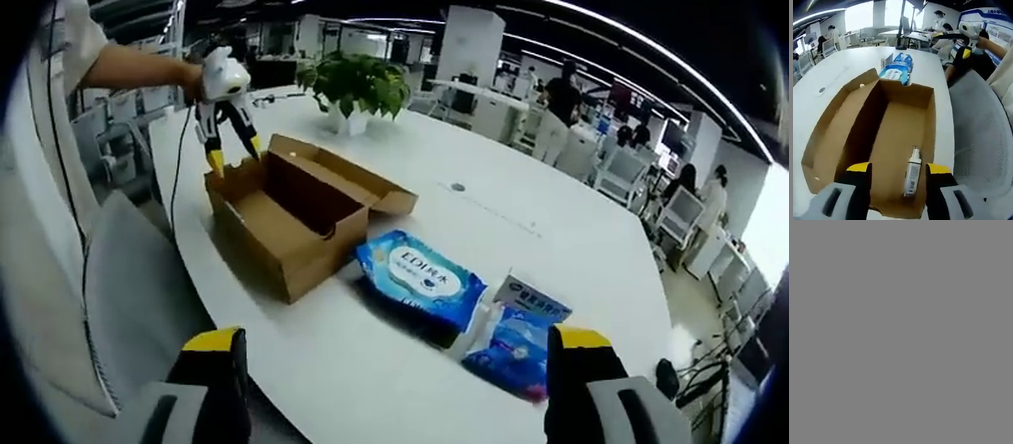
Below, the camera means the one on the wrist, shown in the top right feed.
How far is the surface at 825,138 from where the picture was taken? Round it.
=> Looks like 8 inches.
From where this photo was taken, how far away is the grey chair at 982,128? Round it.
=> 8 inches from the camera.
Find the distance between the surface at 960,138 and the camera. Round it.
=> Somewhere near 11 inches.
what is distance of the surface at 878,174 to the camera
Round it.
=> The camera is 7 inches from the surface at 878,174.
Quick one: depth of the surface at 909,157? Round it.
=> 9 inches.
